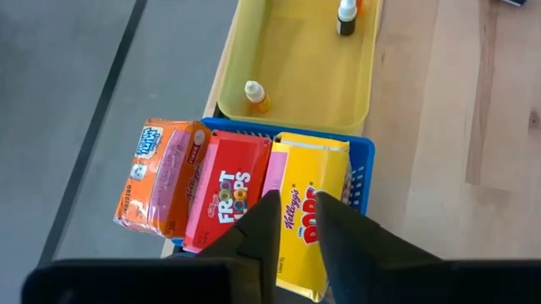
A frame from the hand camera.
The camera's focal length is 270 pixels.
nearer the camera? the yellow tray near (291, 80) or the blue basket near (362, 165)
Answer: The blue basket.
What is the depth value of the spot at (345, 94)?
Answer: 0.286m.
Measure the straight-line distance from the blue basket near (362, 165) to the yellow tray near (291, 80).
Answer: 0.136m.
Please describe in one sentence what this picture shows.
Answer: A black gripper is positioned above brightly coloured snack packages at a blue basket, beside a yellow tray containing small bottles on a wooden surface.
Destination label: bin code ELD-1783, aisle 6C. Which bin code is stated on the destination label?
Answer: ELD-1783
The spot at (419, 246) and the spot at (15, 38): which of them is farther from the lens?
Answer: The spot at (15, 38).
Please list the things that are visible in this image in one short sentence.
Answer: The image shows a yellow tray, small bottles with white caps, a blue basket, orange, red and yellow snack packages, a wooden surface and a black gripper.
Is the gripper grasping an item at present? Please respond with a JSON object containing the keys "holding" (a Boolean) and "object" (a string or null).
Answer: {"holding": false, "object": null}
